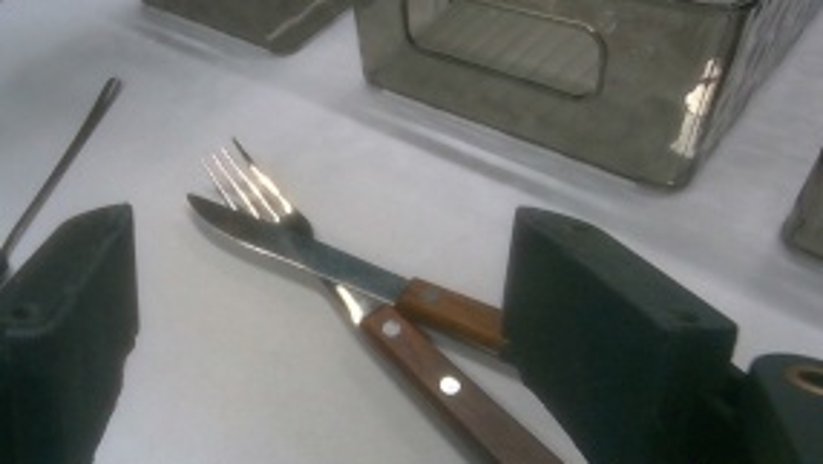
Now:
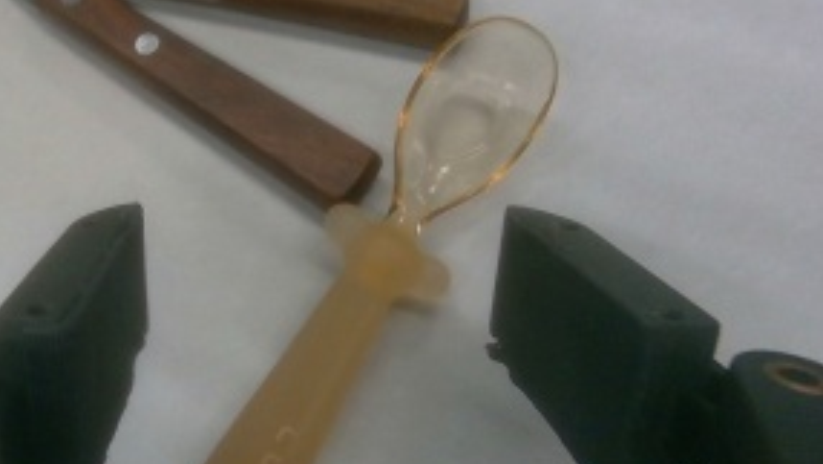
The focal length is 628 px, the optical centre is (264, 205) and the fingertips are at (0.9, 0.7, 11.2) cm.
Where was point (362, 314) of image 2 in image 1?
out of view
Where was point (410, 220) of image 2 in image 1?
out of view
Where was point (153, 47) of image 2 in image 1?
[455, 389]
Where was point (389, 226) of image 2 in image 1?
out of view
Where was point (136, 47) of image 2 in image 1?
[441, 386]
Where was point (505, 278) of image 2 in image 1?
out of view
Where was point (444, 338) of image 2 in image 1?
out of view
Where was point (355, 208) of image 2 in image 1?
out of view
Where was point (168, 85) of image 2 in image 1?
[465, 426]
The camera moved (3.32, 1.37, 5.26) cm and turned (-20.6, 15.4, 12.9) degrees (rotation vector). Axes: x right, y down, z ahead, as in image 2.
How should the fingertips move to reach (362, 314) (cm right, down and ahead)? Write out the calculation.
Same point in image 1: out of view, so can't triangulate
Estimated depth ~ 12.2 cm
Right of the camera = (x - centre x) * depth / focal length = (362 - 264) * 12.2 / 628 = 1.9 cm
Down from the camera = (y - centre y) * depth / focal length = (314 - 205) * 12.2 / 628 = 2.1 cm
Offset = (right, down, depth) - fingertips = (1.9, 2.1, 12.2) - (0.9, 0.7, 11.2) = (1.0, 1.4, 1.0) cm
Between the fingers? maybe
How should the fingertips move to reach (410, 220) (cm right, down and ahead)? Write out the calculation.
Same point in image 1: out of view, so can't triangulate
Estimated depth ~ 12.8 cm
Right of the camera = (x - centre x) * depth / focal length = (410 - 264) * 12.8 / 628 = 3.0 cm
Down from the camera = (y - centre y) * depth / focal length = (220 - 205) * 12.8 / 628 = 0.3 cm
Offset = (right, down, depth) - fingertips = (3.0, 0.3, 12.8) - (0.9, 0.7, 11.2) = (2.1, -0.4, 1.6) cm
Between the fingers? no
